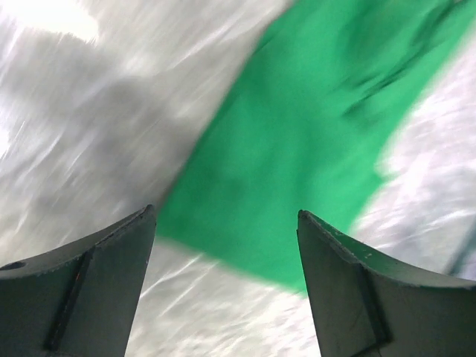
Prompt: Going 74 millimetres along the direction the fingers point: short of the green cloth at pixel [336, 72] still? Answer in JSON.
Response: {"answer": true}

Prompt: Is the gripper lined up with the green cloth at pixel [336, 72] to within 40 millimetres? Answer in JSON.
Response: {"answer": false}

